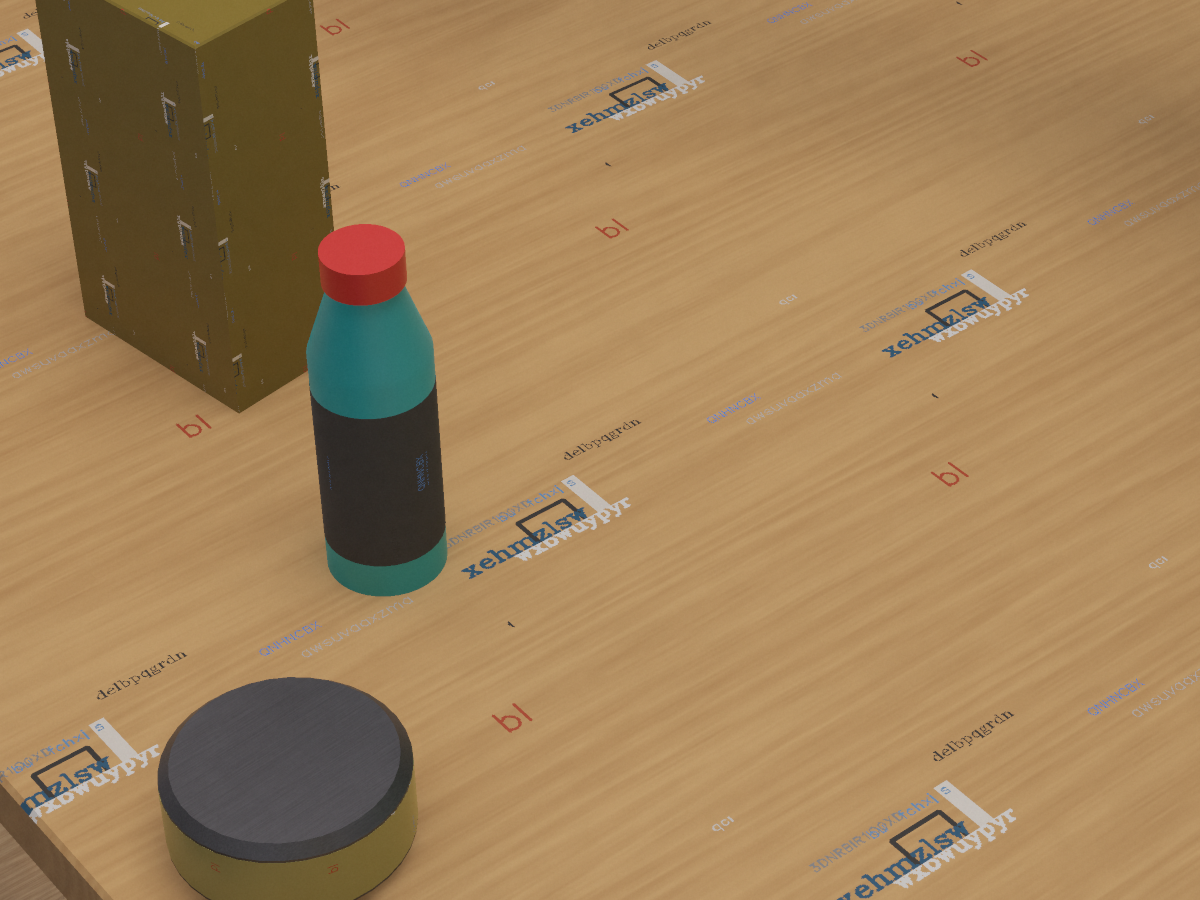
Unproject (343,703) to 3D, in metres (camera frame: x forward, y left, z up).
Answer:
(1.032, 0.087, -0.086)

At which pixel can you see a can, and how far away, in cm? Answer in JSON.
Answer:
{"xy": [288, 793], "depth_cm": 100.0}

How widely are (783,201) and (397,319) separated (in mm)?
302

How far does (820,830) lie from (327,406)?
0.227 meters

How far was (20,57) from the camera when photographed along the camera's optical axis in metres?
1.413

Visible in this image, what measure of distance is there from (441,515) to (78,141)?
21.6 cm

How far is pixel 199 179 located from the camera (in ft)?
3.744

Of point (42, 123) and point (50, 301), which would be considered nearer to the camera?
point (50, 301)

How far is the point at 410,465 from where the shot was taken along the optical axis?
1.089 meters

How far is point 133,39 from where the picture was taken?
1125 mm

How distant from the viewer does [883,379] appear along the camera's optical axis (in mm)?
1217

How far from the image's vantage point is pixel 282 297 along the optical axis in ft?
3.923

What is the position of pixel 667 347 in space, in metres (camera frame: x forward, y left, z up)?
(1.236, -0.027, 0.041)

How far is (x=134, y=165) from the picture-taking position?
1.170 meters

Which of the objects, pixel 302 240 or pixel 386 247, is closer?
pixel 386 247

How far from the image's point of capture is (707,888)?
3.317 feet

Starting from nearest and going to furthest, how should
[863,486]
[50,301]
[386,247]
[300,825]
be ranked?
1. [300,825]
2. [386,247]
3. [863,486]
4. [50,301]

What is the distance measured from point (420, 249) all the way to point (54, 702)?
0.967ft
